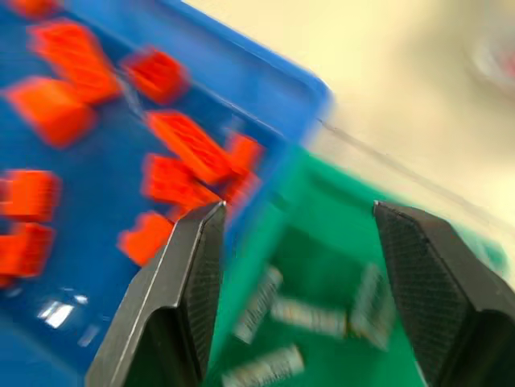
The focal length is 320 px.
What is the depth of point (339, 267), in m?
0.216
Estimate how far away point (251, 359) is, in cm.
18.9
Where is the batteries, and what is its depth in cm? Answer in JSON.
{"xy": [258, 304], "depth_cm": 20.0}
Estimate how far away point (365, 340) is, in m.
0.203
